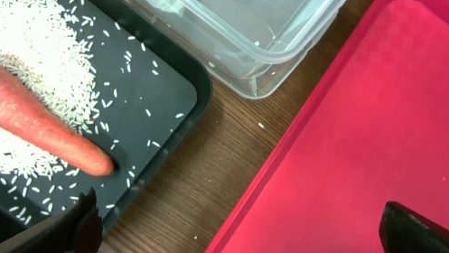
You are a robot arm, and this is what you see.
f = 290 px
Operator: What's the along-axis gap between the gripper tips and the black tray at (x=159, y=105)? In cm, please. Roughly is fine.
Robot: 15 cm
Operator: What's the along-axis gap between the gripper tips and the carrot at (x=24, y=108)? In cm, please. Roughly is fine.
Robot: 12 cm
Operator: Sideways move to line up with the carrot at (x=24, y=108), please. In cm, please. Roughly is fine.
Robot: 15 cm to the left
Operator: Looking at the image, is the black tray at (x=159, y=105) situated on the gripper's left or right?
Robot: left
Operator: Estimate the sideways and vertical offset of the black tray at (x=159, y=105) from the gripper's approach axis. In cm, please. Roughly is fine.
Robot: 7 cm to the left, 3 cm down
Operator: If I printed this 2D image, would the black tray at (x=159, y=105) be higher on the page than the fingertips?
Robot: yes
